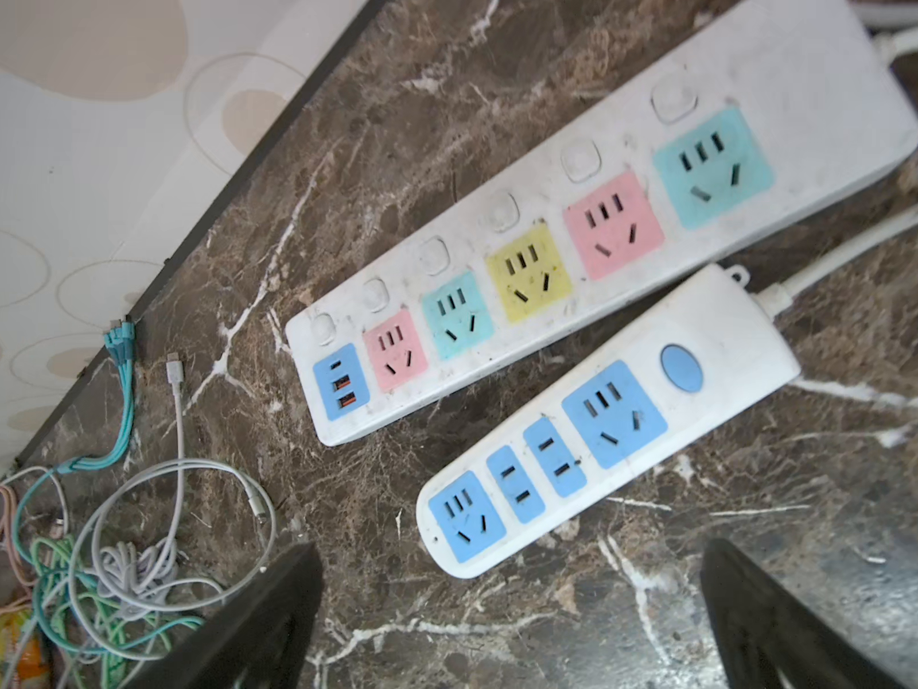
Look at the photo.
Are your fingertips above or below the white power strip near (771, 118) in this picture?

Below.

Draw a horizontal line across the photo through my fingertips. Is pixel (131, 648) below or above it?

Below.

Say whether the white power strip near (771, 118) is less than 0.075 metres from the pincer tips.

Nope.

